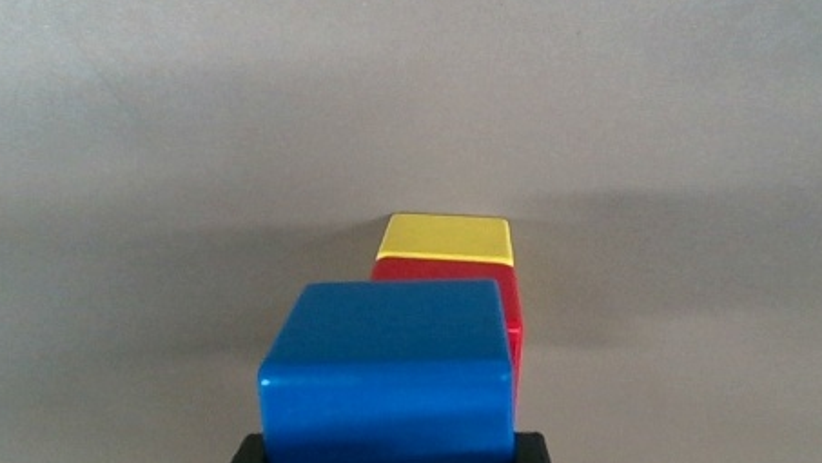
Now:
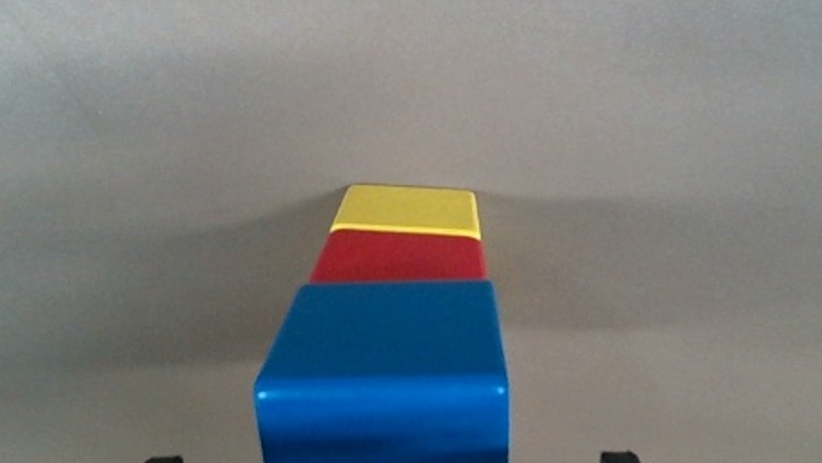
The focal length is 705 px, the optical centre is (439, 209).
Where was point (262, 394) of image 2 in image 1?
moved
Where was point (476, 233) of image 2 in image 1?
[509, 260]
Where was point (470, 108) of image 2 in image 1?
[504, 143]
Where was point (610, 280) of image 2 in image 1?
[635, 301]
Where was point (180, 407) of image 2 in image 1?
[236, 417]
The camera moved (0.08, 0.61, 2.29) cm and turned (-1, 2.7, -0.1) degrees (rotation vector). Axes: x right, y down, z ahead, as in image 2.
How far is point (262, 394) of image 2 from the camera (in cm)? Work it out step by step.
Same point in image 1: it moved, so can't triangulate
Estimated depth ~ 13.4 cm
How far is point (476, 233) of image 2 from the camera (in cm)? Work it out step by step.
Same point in image 1: (509, 260)
Lens distortion: small
Corrected for the turn = (509, 260) rotated by (1, -2.7, 0.1) degrees = (475, 248)
Disparity in y = 248 - 233 = 15 px
Pixels from centre = 248 - 209 = 39 px
Depth = (focal length * move down - pixels from centre * move ahead) / disparity = (705 * 0.61 - 39 * 2.29) / 15 = (430.05 - 89.31) / 15 = 340.74 / 15 = 22.7 cm
